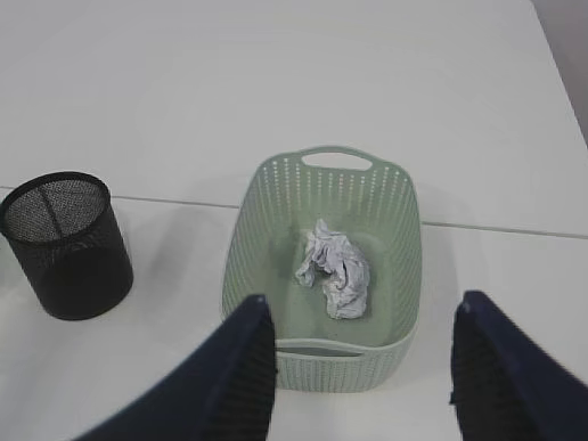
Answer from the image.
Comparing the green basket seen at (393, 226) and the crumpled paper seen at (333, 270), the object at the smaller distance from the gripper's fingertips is the crumpled paper.
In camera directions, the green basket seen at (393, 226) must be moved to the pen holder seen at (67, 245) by 26 cm to the left, 1 cm down and 12 cm back.
